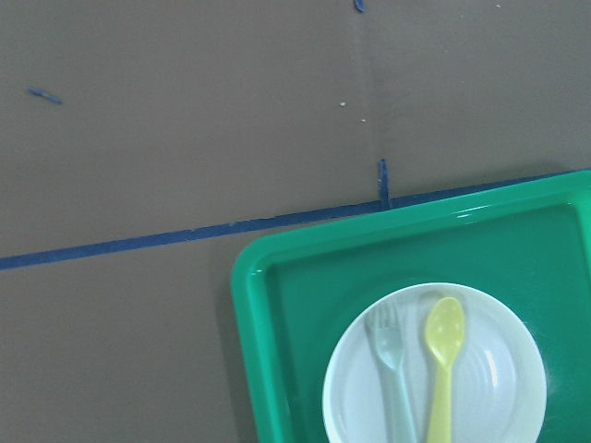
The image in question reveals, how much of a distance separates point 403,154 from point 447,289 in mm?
122

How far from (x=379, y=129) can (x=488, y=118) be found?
100 mm

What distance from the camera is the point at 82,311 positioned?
35.8cm

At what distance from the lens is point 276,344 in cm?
36.2

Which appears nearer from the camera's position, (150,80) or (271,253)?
(271,253)

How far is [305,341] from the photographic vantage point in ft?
1.199

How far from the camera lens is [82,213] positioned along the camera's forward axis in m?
0.360

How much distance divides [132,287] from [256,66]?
0.216m

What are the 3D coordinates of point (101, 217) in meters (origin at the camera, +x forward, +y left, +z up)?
(0.361, 0.164, 0.005)

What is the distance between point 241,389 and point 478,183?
274 mm

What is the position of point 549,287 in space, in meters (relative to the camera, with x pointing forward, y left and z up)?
(0.381, -0.227, -0.057)

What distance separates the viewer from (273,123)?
14.64 inches

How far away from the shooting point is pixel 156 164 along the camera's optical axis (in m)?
0.365

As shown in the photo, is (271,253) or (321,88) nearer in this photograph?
(271,253)

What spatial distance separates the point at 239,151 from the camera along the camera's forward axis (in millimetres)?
370

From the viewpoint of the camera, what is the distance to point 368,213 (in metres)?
0.376

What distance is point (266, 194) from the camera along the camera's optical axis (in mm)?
370

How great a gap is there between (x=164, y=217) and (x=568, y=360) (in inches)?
14.82

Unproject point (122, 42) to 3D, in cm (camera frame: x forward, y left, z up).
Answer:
(36.6, 14.8, 15.4)

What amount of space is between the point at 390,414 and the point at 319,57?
0.312 meters

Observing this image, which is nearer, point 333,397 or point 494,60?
point 333,397
